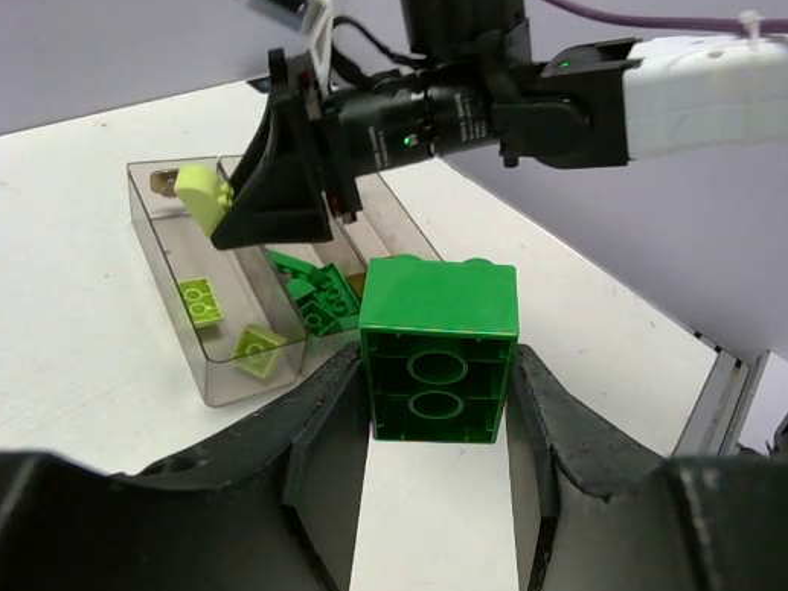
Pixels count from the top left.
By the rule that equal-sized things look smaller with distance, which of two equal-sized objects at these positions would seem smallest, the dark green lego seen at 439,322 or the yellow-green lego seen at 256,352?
the yellow-green lego

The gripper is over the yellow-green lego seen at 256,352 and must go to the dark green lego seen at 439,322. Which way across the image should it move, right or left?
right

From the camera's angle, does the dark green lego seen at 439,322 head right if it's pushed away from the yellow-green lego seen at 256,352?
yes

